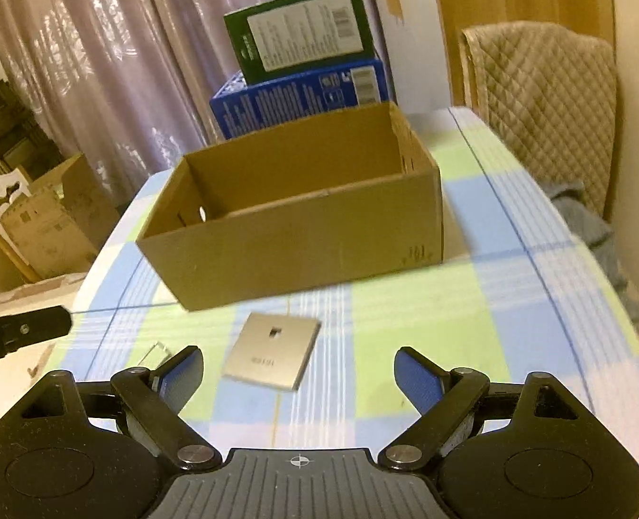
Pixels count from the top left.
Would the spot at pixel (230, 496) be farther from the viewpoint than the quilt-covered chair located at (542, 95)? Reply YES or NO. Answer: NO.
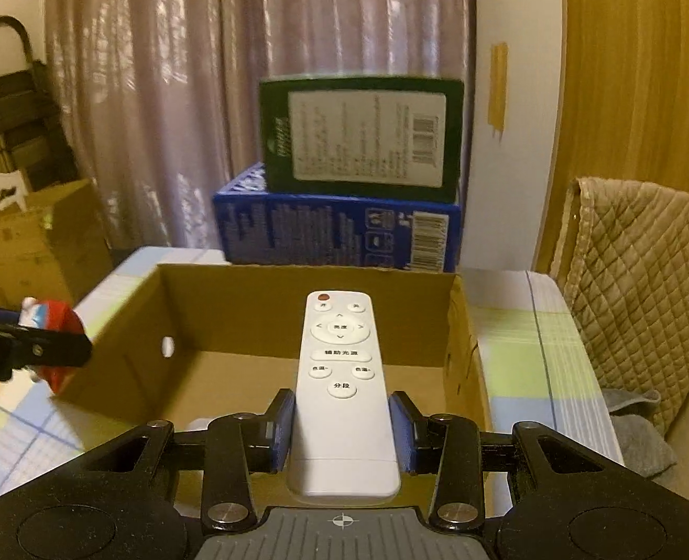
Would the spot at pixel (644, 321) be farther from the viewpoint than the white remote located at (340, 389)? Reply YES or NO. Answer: YES.
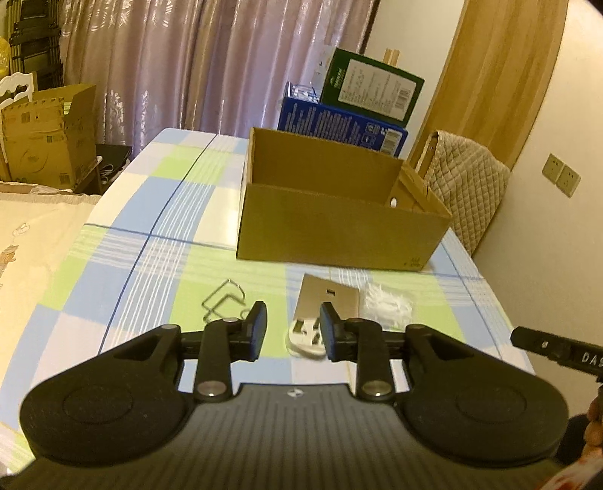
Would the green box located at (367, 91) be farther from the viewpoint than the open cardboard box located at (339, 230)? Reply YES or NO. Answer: YES.
